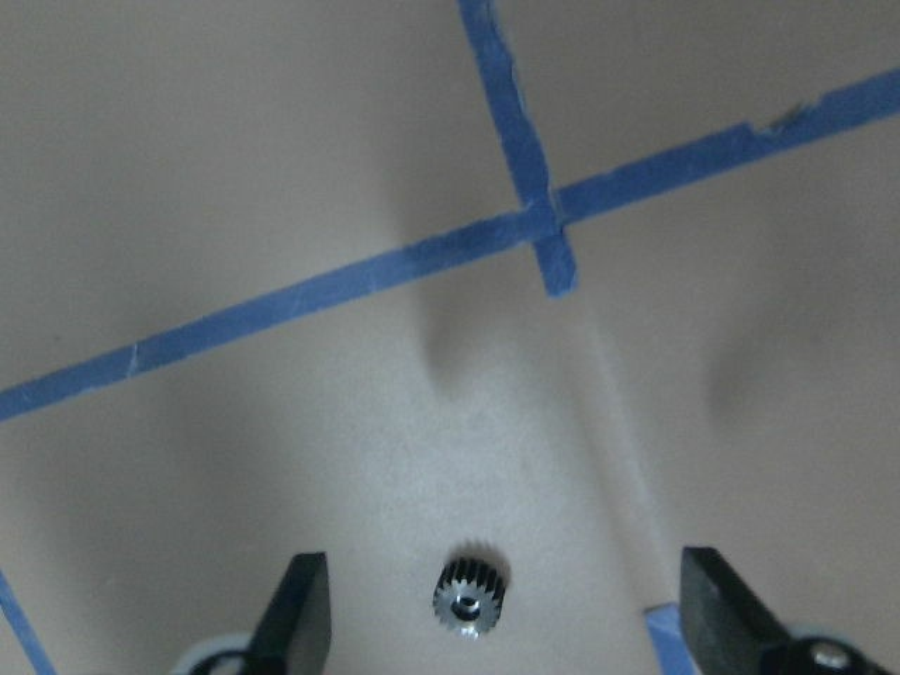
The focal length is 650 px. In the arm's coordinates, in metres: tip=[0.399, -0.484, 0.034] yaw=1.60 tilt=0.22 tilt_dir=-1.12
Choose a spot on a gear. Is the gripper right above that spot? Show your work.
Gear: pixel (470, 589)
Where the gripper would land: (518, 497)
Error right in the image ≈ -0.015 m
Error up in the image ≈ -0.030 m
Image right, in the arm's axes = (cos(yaw), sin(yaw)) = (cos(1.60), sin(1.60)) = (-0.029, 1.000)
Image up, in the arm's axes = (-sin(yaw), cos(yaw)) = (-1.000, -0.029)
Move = error right × image right + error up × image up = -0.015 × (-0.029, 1.000) + (-0.030) × (-1.000, -0.029) = (0.030, -0.014) m
New position = tip + move = (0.399, -0.484) + (0.030, -0.014) = (0.429, -0.498) m
Length of the move = √(0.030² + (-0.014)²) = 0.033 m
Lined up (within 0.02 m)? 0.033 ≥ 0.02, so no
